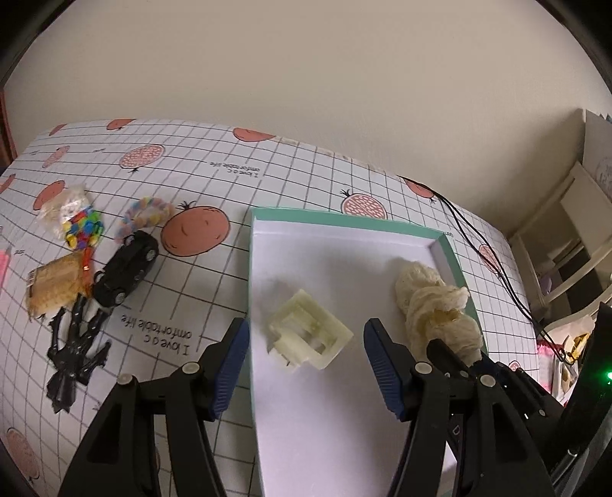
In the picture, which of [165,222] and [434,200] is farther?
[434,200]

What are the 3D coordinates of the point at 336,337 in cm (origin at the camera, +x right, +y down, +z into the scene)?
(2.1, 5.1, 15.6)

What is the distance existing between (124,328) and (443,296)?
0.271 m

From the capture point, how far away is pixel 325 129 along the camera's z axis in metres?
0.361

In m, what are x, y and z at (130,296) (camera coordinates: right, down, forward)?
(-0.151, 0.029, 0.161)

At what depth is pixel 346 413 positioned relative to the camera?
0.155m

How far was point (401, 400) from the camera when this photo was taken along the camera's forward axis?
0.212ft

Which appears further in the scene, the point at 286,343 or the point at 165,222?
the point at 165,222

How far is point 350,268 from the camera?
0.751 ft

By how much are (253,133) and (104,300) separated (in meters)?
0.316

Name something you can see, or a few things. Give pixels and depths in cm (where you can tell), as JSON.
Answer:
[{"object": "counter", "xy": [214, 306], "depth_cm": 18.0}, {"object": "cream clip", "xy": [309, 333], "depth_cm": 15.9}, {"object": "bead bag", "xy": [77, 221]}, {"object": "car", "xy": [126, 267], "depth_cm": 14.9}, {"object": "snack packet", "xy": [53, 287]}, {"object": "tray", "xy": [344, 220], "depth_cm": 23.1}]

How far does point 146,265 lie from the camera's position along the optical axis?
0.536 ft

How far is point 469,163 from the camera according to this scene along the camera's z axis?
1.152 ft

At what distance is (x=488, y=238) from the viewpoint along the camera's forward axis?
35.6 centimetres

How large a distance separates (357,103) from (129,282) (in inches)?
15.68

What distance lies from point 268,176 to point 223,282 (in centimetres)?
15.5

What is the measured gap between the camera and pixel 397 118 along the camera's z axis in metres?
0.326

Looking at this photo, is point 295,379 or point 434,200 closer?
point 295,379
